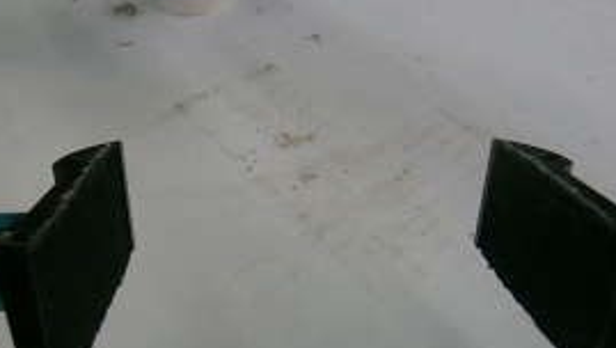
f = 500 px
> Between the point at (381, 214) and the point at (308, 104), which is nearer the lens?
The point at (381, 214) is the nearer one.
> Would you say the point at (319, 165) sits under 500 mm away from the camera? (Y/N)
Y
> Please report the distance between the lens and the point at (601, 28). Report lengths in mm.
Depth: 379 mm.
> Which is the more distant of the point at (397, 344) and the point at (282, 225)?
My answer is the point at (282, 225).
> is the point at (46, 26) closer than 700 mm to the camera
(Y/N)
Y
